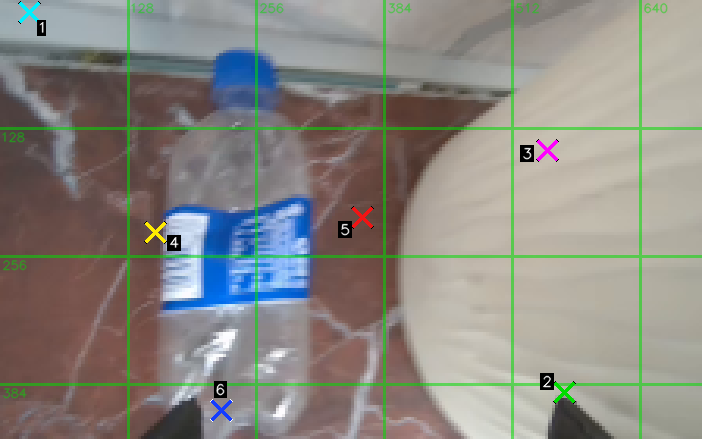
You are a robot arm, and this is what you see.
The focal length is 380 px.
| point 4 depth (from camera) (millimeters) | 190 |
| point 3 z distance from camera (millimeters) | 123 |
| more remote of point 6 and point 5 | point 5 |
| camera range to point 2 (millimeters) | 113 |
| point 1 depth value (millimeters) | 188 |
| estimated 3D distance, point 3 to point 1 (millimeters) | 239 |
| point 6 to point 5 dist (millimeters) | 115 |
